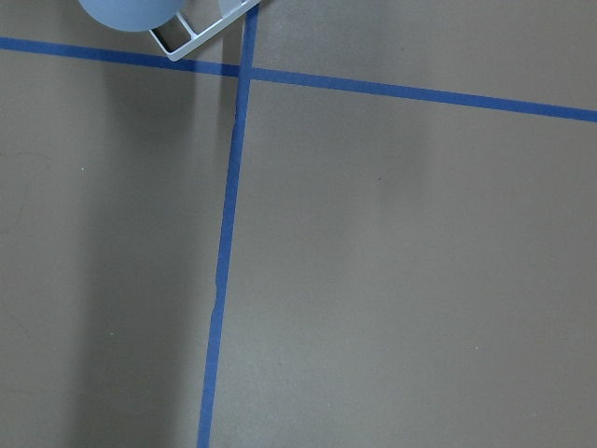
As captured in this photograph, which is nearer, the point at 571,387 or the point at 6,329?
the point at 6,329

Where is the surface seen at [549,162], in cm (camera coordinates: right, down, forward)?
(22.7, -5.4, 38.7)

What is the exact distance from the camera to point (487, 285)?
1.257 ft

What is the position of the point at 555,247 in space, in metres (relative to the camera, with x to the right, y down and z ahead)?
(0.231, 0.023, 0.387)

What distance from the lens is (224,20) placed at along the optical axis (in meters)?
0.364

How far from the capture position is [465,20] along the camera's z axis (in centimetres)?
38.4

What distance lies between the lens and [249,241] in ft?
1.217

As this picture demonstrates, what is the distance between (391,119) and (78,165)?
0.271 metres

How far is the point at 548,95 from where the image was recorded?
1.273 feet

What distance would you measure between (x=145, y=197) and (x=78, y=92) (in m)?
0.104

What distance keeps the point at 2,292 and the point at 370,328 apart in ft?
1.028

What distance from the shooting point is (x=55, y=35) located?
0.362 metres

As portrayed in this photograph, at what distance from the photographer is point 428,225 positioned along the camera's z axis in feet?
1.248

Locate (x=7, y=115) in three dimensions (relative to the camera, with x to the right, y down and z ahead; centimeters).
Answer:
(-24.4, -9.0, 35.9)

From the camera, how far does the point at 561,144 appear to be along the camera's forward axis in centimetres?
38.8

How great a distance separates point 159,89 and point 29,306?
21.3 cm

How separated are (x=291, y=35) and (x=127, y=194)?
197 millimetres

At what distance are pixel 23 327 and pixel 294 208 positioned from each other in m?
0.248

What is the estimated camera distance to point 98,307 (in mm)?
363
